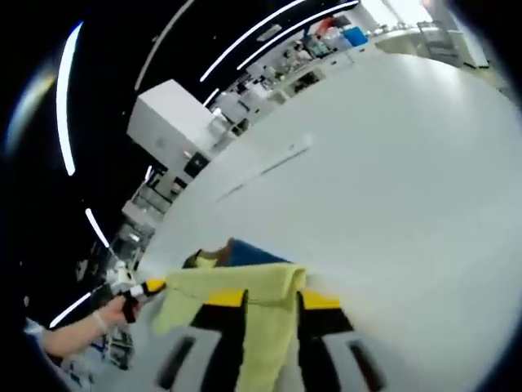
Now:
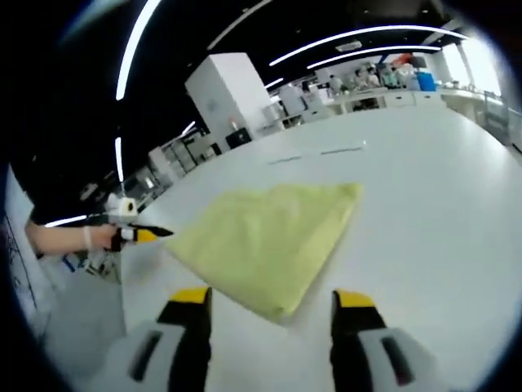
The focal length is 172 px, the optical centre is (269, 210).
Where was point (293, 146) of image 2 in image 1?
[237, 167]
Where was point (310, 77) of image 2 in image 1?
[243, 77]
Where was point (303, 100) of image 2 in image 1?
[242, 103]
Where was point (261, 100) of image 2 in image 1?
[203, 119]
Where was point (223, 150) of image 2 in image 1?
[187, 181]
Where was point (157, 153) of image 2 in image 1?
[129, 207]
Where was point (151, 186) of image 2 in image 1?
[137, 240]
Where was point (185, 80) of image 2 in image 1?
[126, 129]
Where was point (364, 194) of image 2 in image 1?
[324, 239]
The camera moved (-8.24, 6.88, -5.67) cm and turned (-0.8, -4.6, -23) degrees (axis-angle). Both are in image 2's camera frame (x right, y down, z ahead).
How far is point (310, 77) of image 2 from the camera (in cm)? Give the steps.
Same point in image 1: (243, 77)
Lens distortion: too large to triangulate
Estimated depth: about 533.0 cm
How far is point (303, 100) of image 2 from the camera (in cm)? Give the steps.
Same point in image 1: (242, 103)
Lens distortion: too large to triangulate
Estimated depth: about 205.8 cm
